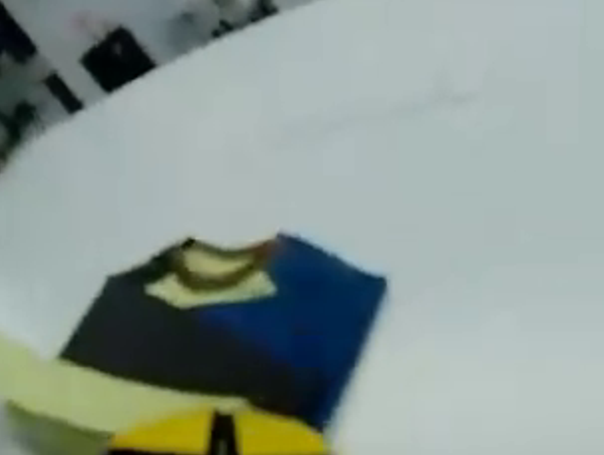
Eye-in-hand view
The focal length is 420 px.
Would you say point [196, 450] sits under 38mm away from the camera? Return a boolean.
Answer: False
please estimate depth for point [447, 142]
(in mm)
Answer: 392mm.
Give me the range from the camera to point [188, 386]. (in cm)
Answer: 30.9cm.
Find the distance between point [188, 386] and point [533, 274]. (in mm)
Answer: 271mm.
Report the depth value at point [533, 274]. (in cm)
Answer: 26.0cm.
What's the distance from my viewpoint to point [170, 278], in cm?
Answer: 42.7cm.
